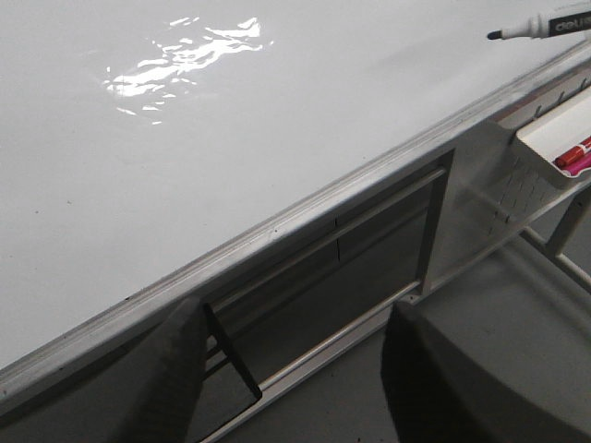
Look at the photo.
The gripper needs to line up with the marker at (567, 18); what side-to-side move does that take in inches? Format: JSON Use signs: + is left.
Answer:
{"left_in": -5.7}
how far forward along the approach axis is the marker at (567, 18) relative to the finger tips
Measure in inches. Format: JSON
Answer:
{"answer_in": 6.2}
To have my jaws aim straight at the marker at (567, 18), which way in my camera view: up or down? Format: JSON
Answer:
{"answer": "up"}
